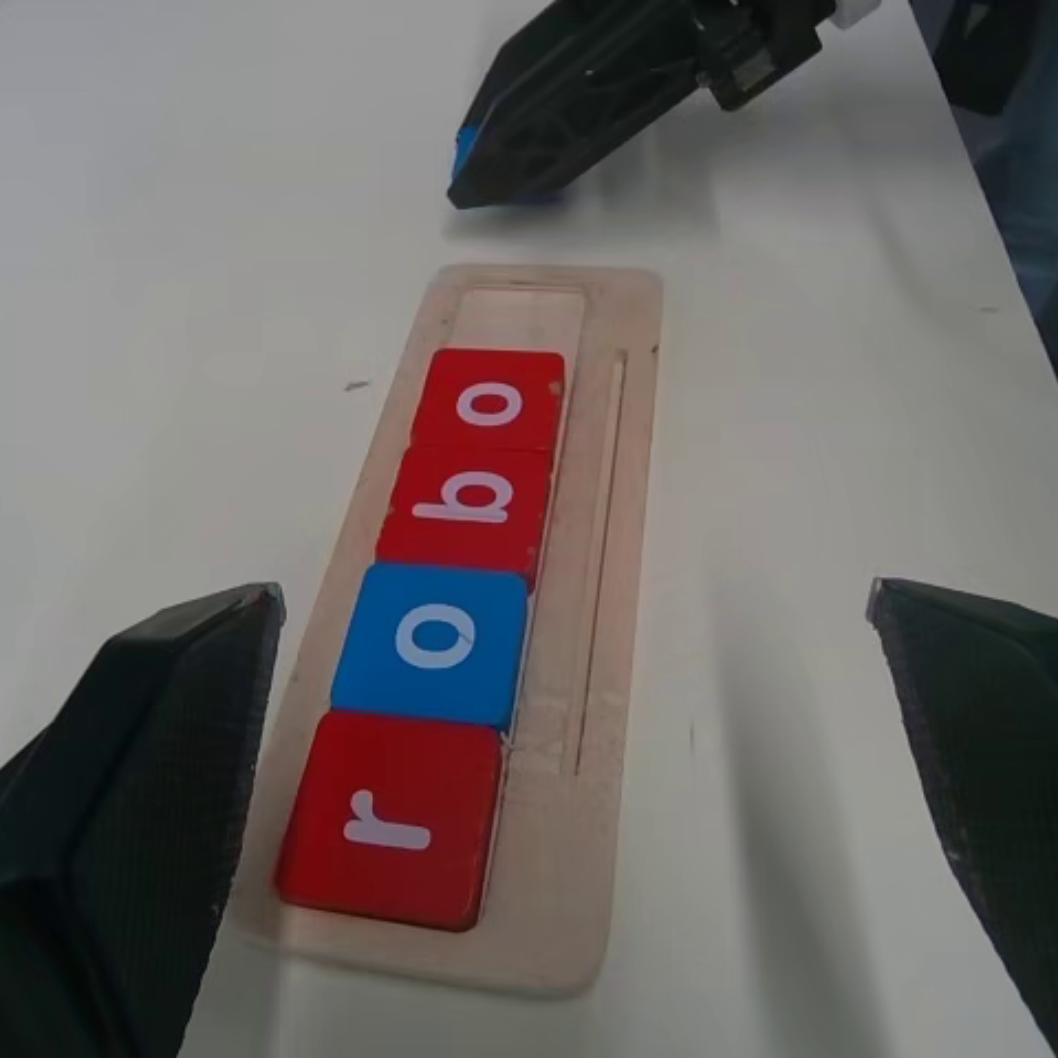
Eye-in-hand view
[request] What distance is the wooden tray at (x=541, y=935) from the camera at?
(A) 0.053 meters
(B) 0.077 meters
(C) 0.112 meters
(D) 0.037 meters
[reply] C
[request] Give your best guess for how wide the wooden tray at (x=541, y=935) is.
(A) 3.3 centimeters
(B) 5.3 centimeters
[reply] B
